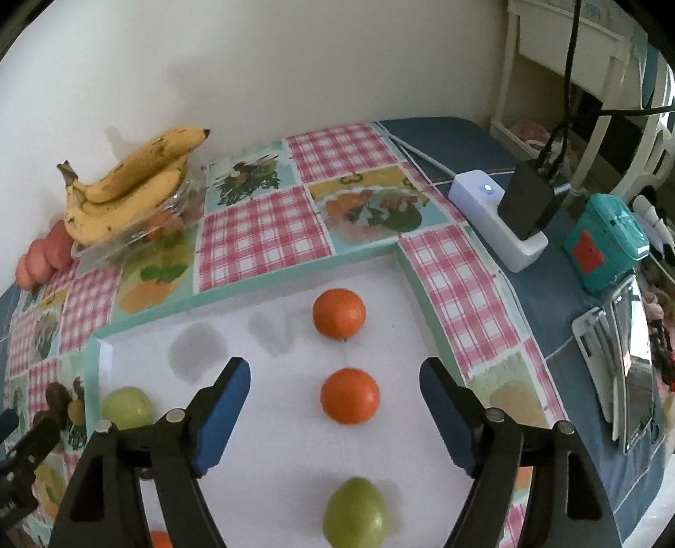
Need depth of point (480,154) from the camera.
32.3 centimetres
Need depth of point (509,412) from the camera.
15.1 centimetres
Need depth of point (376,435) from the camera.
15.1 centimetres
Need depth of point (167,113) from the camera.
26.8 centimetres
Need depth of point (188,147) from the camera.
23.2 centimetres
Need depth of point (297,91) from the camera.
31.1 centimetres
